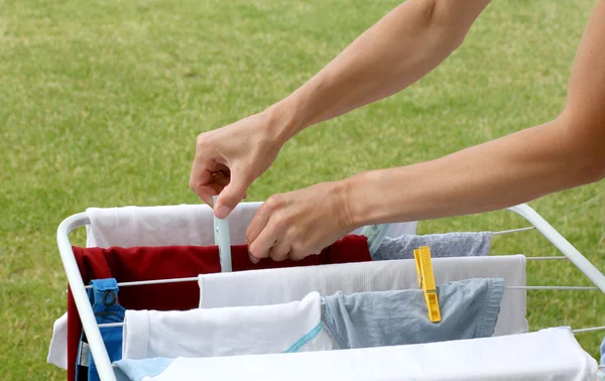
How far do you reckon the white cloth hanging at pixel [179, 226] is from the light blue garment at pixel [412, 314]? In feet, please. A rough figure will do. Number only. 1
how far away is the white cloth hanging at pixel [179, 226] from the camera in this shot
In feet, please. A rough figure will do. Number only. 4
What's the distance from my viewpoint to the yellow clothespin at pixel [427, 281]? In feet, please. A rough figure will do. Number only. 4
Estimate depth: the light blue garment at pixel [412, 314]. In feet, please. A rough figure will do. Number only. 4
